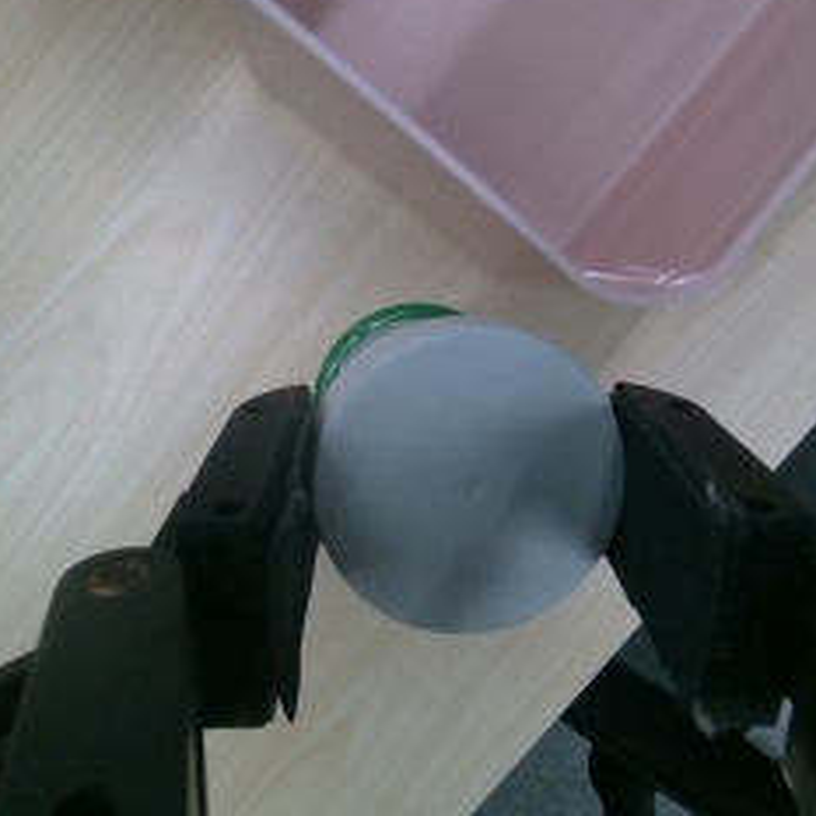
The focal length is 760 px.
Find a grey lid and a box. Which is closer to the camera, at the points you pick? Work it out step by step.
Grey lid: pixel (464, 471), depth ≈ 9.4 cm
Box: pixel (628, 96), depth ≈ 28.5 cm
Depths: 9.4 < 28.5
Closer: grey lid
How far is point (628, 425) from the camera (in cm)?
9.5
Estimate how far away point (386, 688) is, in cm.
31.6
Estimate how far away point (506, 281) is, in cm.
29.2
